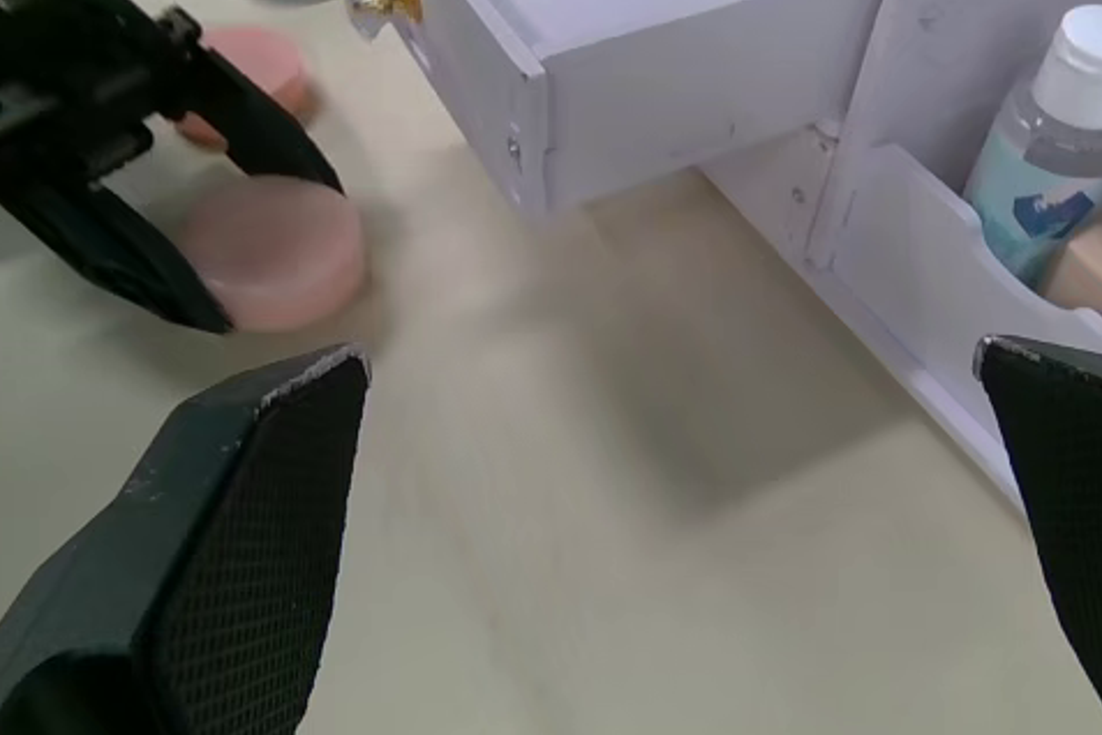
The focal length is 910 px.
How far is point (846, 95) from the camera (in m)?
0.242
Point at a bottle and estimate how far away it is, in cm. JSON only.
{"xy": [1063, 132], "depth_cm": 20.7}
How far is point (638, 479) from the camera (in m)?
0.248
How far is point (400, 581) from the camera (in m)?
0.226
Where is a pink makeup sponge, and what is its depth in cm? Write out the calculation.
Pixel: (273, 243)
Opposite edges: (215, 294), (346, 198)
Apparent size = √((346 − 215)² + (294 − 198)²) = 162 px
Real size ≈ 5.1 cm
Distance from the camera = focal length × real size / apparent size = 910 × 5.1 / 162 = 28.6 cm
